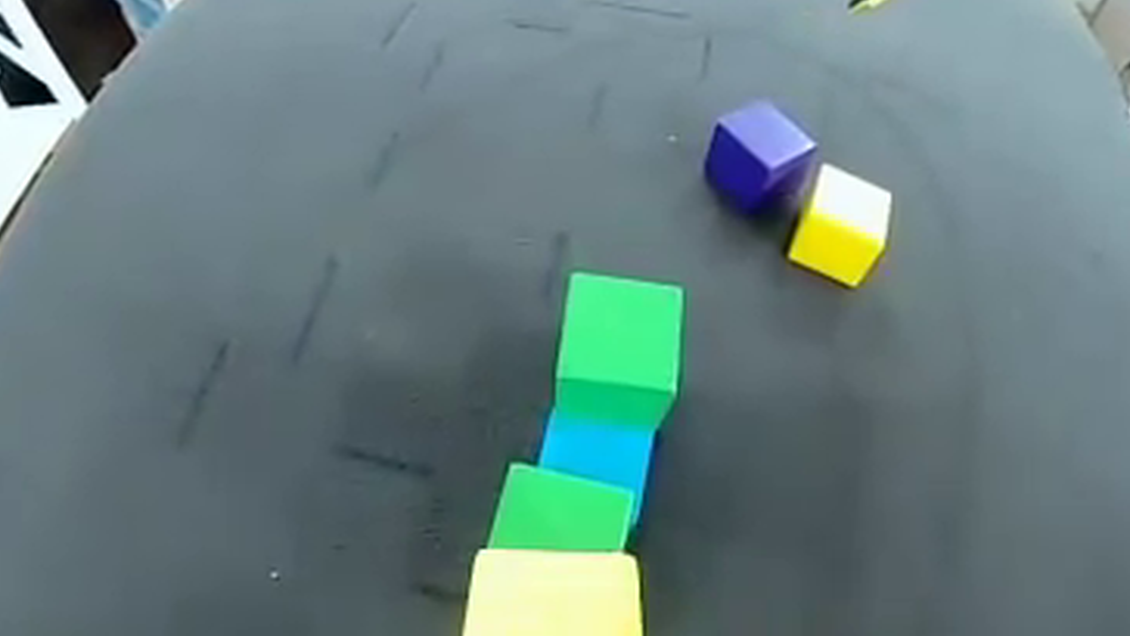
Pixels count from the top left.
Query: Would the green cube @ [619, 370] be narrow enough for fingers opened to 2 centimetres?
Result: Nope
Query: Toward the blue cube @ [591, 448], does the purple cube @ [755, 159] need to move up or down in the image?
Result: down
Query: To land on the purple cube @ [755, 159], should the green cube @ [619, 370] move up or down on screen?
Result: up
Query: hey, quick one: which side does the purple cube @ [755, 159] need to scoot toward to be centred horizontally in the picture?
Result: left
